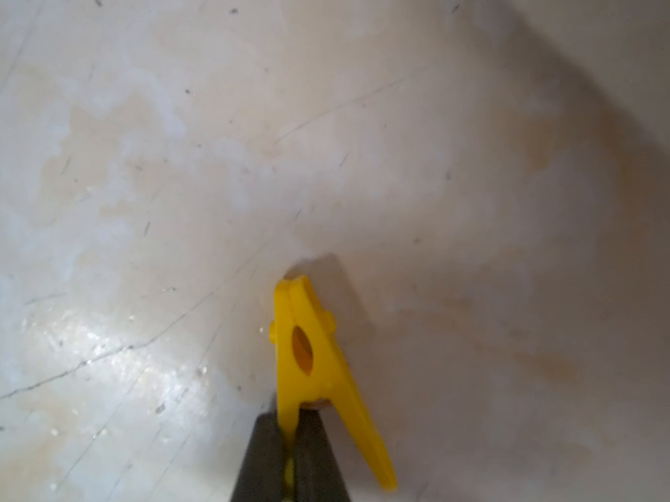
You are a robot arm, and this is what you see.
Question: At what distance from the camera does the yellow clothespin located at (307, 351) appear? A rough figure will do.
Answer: Depth: 3 in.

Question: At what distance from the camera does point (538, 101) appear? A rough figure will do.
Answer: Depth: 4 in.

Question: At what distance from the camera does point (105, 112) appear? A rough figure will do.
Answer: Depth: 3 in.

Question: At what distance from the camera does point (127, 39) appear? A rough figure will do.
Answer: Depth: 3 in.

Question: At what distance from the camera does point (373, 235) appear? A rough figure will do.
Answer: Depth: 4 in.

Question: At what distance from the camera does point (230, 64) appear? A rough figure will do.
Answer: Depth: 3 in.

